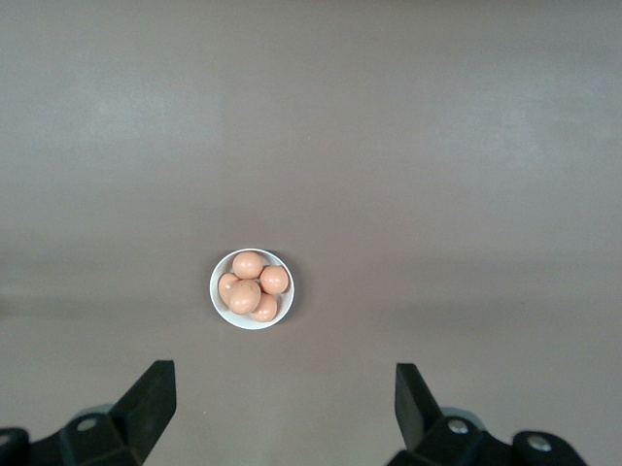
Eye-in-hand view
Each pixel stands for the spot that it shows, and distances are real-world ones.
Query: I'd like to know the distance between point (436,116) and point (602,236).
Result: 31.8 cm
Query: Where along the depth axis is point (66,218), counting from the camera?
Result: 55.7 cm
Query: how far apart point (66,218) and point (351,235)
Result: 42.7 cm
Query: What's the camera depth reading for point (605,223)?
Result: 56.9 cm
